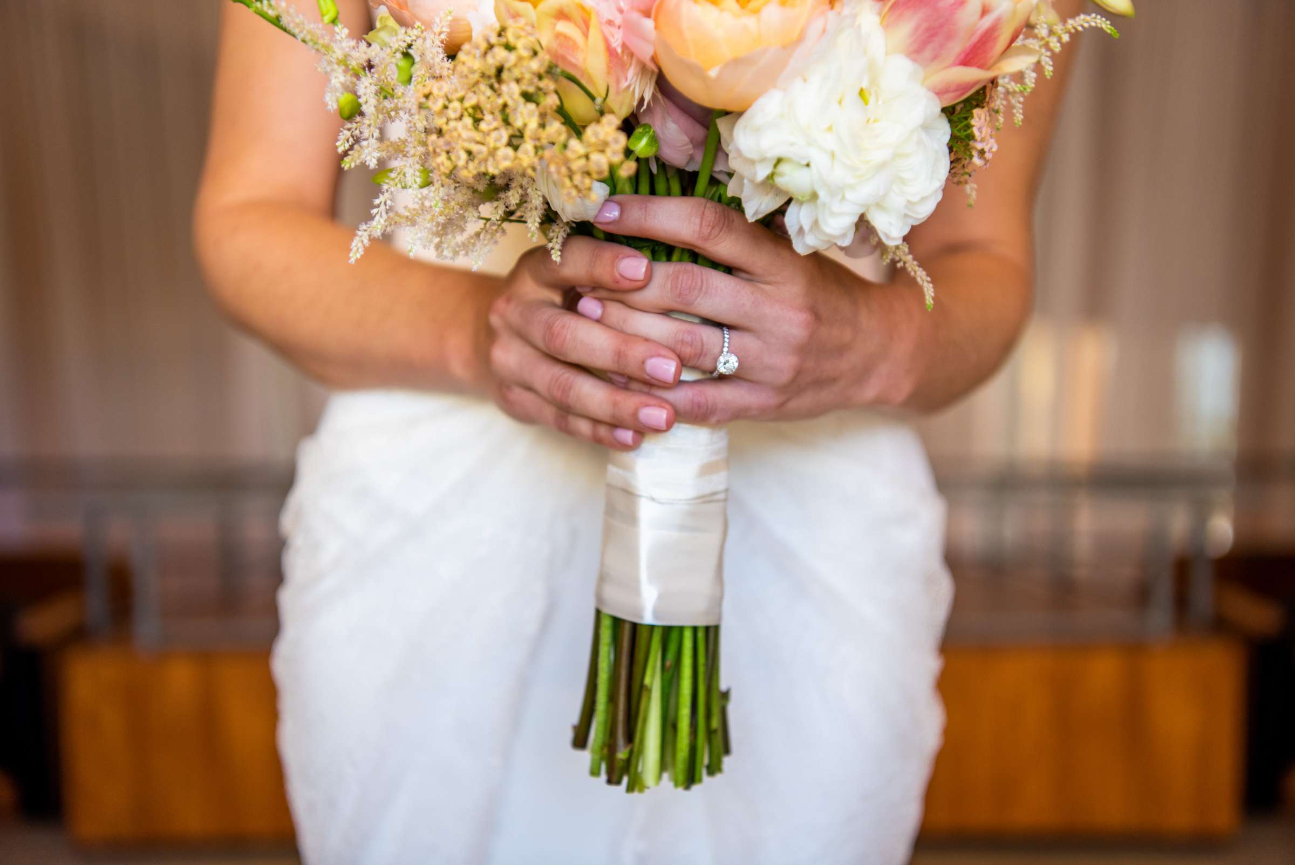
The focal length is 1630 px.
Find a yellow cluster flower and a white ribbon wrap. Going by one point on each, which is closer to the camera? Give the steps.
Yellow cluster flower: at (513, 121), depth ≈ 69.3 cm
White ribbon wrap: at (667, 530), depth ≈ 82.3 cm
Compare the depths: 69.3 < 82.3
Answer: yellow cluster flower
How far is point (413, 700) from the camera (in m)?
0.980
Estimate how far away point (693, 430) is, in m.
0.830
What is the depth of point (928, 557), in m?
1.000
